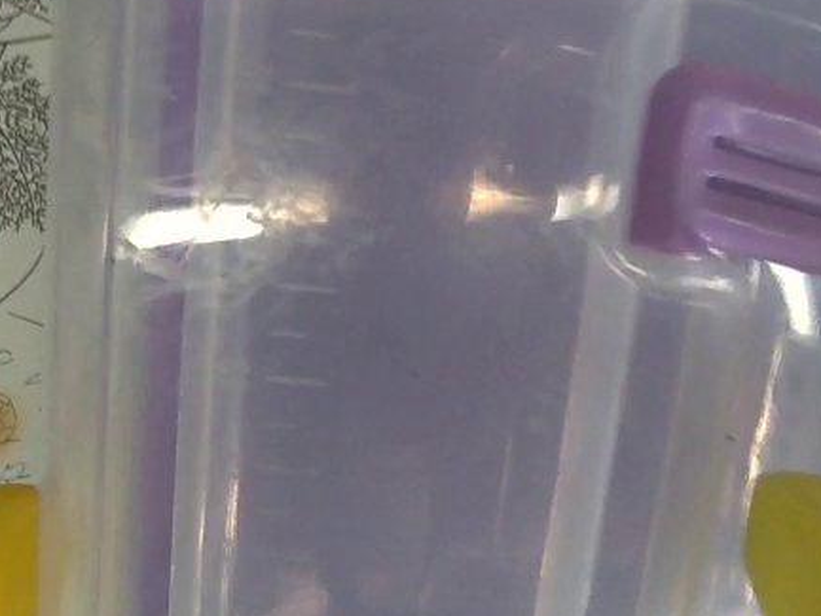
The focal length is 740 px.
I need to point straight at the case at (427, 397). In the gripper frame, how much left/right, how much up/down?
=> Right by 1.0cm and down by 5.5cm.
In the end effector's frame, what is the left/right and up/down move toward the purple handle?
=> Right by 9.3cm and up by 0.8cm.
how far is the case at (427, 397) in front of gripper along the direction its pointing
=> 9.6cm.
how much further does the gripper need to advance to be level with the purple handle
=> 10.8cm.
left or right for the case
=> Right.
